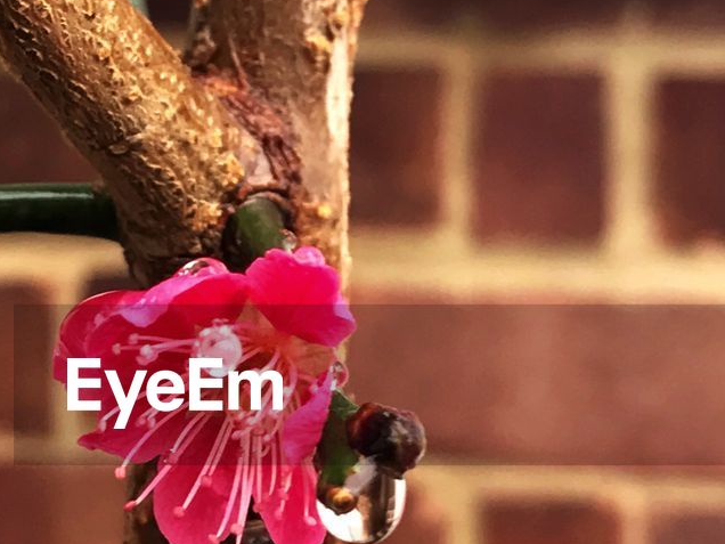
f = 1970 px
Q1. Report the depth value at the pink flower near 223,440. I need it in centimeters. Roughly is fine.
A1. 17 cm

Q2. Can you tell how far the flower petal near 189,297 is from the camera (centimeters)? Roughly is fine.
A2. 16 cm

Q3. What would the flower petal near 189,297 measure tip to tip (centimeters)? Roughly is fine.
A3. 1 cm

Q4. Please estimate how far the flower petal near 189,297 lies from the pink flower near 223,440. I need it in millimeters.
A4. 14 mm

